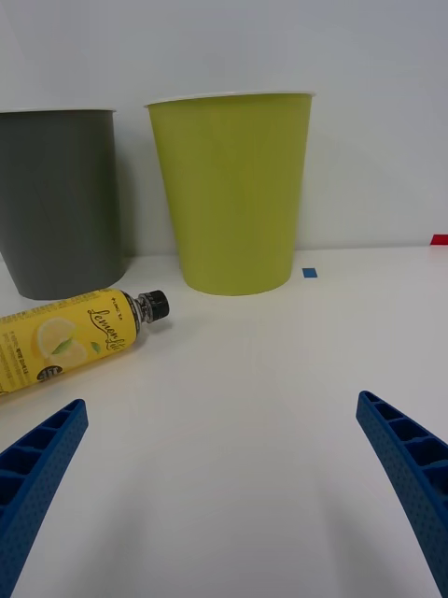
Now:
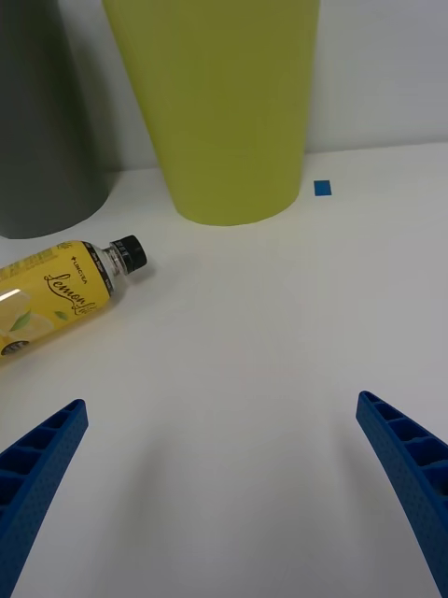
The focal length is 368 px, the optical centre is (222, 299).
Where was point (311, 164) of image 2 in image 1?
[299, 258]
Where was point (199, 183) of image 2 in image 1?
[212, 258]
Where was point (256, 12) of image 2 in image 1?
[266, 140]
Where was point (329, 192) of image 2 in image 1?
[315, 276]
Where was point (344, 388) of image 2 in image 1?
[344, 406]
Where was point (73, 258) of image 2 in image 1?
[112, 299]
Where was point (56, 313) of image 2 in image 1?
[92, 344]
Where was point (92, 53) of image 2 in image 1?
[129, 165]
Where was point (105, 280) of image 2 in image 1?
[136, 321]
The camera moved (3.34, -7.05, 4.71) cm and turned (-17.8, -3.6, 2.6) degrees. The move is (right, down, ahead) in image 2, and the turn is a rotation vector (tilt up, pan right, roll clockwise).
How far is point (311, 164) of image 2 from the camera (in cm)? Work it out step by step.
Same point in image 1: (299, 258)
Lens distortion: small
Corrected for the turn = (299, 258) rotated by (17.8, 3.6, -2.6) degrees = (327, 128)
Shift in y = 128 − 164 = -36 px
Pixels from centre = 128 − 299 = -171 px
Depth = (focal length × move down − pixels from centre × move ahead) / shift = (368 × (-7.05) − (-171) × 4.71) / (-36) = (-2594.4 − (-805.41)) / (-36) = -1788.99 / (-36) = 49.7 cm
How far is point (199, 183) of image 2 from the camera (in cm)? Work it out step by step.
Same point in image 1: (212, 258)
Lens distortion: small
Corrected for the turn = (212, 258) rotated by (17.8, 3.6, -2.6) degrees = (231, 134)
Shift in y = 134 − 183 = -49 px
Pixels from centre = 134 − 299 = -165 px
Depth = (focal length × move down − pixels from centre × move ahead) / shift = (368 × (-7.05) − (-165) × 4.71) / (-49) = (-2594.4 − (-777.15)) / (-49) = -1817.25 / (-49) = 37.1 cm
